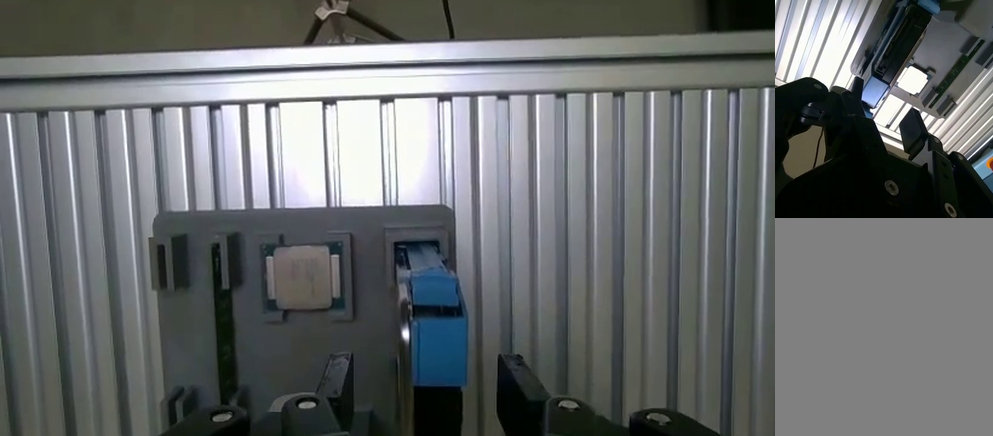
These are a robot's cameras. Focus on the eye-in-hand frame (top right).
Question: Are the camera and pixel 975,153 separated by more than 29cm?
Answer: yep

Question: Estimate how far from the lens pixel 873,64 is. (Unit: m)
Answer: about 0.167m

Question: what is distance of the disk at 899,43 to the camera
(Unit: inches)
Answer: about 5.8in

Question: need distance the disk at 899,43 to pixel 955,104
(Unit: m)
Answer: about 0.215m

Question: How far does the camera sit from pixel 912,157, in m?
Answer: about 0.121m

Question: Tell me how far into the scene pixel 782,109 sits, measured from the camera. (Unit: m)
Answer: about 0.076m

